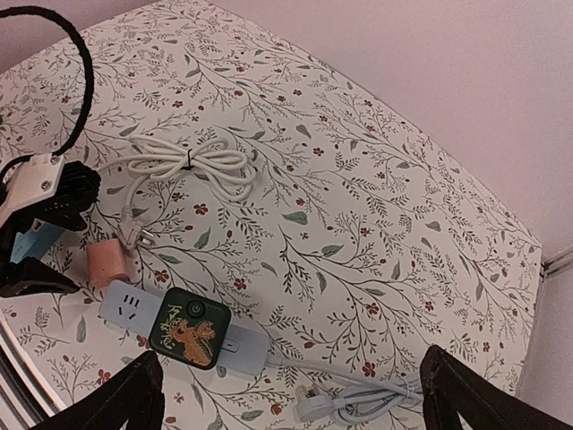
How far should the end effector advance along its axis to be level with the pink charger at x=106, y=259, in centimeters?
About 17 cm along the axis.

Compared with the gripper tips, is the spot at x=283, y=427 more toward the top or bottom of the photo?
The spot at x=283, y=427 is closer to the bottom edge than the gripper tips.

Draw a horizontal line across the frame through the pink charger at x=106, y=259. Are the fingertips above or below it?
The fingertips appear below the pink charger at x=106, y=259 in the frame.

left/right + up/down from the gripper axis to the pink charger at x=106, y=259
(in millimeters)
You'd move 191 mm to the left and 74 mm down.

